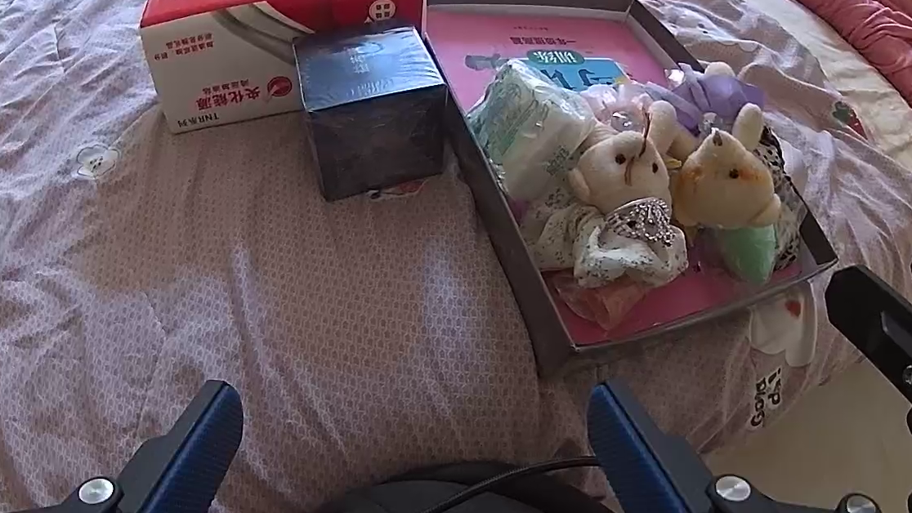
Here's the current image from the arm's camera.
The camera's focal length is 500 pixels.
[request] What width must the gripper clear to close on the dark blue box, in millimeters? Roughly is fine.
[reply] roughly 74 millimeters
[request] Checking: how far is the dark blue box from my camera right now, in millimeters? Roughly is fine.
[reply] roughly 243 millimeters
